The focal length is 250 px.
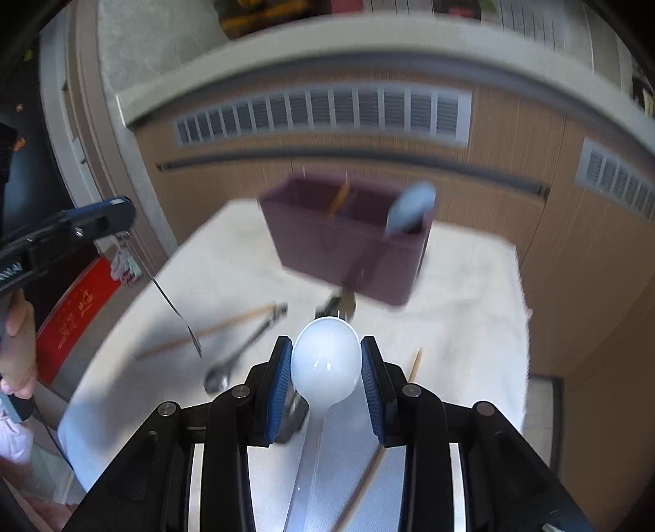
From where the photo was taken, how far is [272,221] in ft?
0.913

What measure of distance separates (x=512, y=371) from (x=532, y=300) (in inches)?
12.37

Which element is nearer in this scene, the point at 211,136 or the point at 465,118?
the point at 465,118

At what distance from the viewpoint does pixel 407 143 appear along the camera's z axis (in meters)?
0.316

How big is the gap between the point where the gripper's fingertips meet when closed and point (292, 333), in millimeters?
142

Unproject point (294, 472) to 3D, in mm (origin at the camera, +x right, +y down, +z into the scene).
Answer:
(-26, 162, 162)

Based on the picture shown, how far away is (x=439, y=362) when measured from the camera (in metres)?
0.218

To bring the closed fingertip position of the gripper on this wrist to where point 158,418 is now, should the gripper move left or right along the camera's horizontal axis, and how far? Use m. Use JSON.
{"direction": "left", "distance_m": 0.054}

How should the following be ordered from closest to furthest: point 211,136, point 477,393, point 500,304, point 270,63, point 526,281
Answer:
point 477,393 → point 500,304 → point 270,63 → point 526,281 → point 211,136

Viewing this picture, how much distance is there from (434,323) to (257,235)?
29.8 centimetres

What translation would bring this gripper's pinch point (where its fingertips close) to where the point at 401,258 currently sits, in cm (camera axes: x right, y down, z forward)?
(6.7, -5.3, 9.2)

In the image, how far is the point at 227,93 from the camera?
0.343 meters

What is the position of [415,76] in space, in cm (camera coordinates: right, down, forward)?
(11.9, -26.8, 24.2)

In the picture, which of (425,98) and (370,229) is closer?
(370,229)

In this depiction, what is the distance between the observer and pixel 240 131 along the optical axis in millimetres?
395

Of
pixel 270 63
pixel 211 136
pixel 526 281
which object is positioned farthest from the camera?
pixel 211 136

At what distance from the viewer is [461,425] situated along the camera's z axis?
6.0cm

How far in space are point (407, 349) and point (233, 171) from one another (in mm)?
463

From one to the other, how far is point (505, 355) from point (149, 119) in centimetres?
83.0

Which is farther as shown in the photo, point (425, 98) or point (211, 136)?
point (211, 136)

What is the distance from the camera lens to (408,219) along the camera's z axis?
24.1 centimetres

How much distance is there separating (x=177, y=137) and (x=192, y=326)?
0.457 meters

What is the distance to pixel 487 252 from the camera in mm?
317

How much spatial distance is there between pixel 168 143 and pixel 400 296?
0.619 m

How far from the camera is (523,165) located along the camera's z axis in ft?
0.834

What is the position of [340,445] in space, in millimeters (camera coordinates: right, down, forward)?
(12, 141, 178)

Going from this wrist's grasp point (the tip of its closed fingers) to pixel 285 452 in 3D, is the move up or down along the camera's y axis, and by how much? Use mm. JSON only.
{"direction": "down", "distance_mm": 113}
